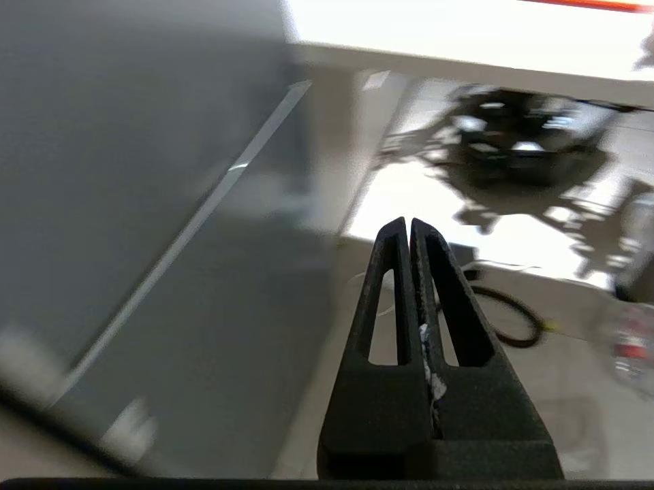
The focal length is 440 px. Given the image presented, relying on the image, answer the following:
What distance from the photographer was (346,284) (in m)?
1.415

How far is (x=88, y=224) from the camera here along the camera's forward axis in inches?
17.33

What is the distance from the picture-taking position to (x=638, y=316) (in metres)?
1.185

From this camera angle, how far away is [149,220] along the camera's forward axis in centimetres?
50.8

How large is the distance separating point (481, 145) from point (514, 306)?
2.108 ft

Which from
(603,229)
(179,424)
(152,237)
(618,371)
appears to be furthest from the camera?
(603,229)

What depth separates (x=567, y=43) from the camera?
0.732 m

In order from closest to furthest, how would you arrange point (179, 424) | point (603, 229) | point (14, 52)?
point (14, 52)
point (179, 424)
point (603, 229)

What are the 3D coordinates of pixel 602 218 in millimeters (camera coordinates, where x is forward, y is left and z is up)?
(1547, -1031, 99)

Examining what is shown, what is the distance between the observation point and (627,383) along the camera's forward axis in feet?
3.708

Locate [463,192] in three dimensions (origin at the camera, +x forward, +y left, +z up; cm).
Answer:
(169.1, -53.8, 20.9)

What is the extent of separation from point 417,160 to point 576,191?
2.130 feet

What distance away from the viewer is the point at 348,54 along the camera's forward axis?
76.4 centimetres

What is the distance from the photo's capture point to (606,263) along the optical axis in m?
1.411

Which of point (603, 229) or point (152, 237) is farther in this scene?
point (603, 229)

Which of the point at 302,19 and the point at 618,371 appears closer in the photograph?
the point at 302,19

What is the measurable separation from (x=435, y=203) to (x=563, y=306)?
1.947ft

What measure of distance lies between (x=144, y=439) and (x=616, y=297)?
53.82 inches

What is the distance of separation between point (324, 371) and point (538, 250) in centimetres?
84.5

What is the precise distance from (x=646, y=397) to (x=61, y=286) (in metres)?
1.362

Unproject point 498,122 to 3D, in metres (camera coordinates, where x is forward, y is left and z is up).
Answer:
(1.589, -0.640, 0.460)

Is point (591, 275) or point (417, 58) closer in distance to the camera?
point (417, 58)

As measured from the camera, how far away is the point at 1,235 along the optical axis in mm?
372
